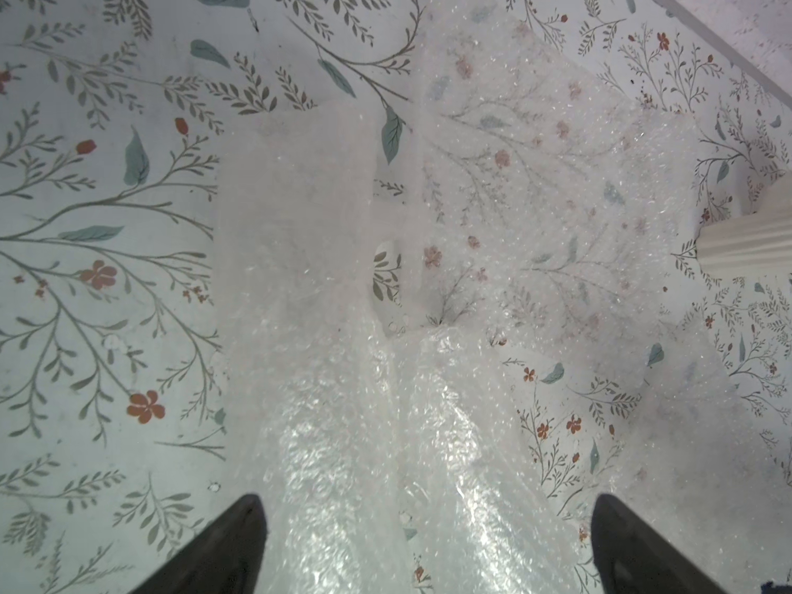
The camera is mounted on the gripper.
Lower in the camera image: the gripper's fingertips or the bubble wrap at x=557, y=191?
The gripper's fingertips.

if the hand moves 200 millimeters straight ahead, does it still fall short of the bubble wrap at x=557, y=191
Yep.

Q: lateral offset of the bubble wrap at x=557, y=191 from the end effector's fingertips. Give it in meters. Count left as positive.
-0.111

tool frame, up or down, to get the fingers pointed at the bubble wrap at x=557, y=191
up

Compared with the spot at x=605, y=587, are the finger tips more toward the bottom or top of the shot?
Top.

